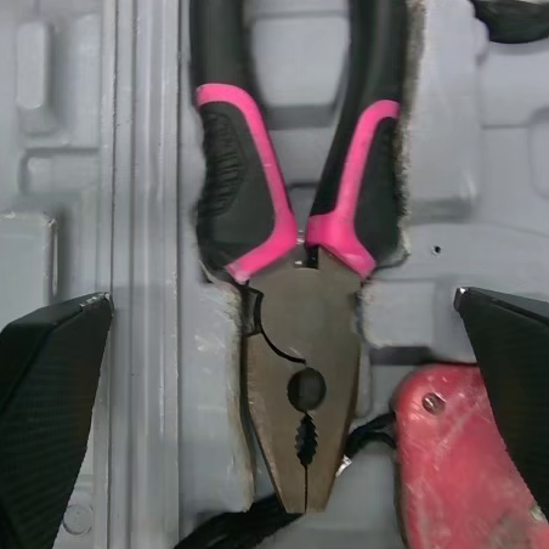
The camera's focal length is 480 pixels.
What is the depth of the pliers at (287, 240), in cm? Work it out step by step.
Physical size ≈ 4.6 cm
Edge pixels: (198, 240), (400, 240)
Apparent size = 400 - 198 = 202 px
Depth = focal length · physical size / apparent size = 480 · 4.6 / 202 = 10.9 cm
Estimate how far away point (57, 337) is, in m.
0.07
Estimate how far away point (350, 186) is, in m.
0.11
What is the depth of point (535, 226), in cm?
11.3
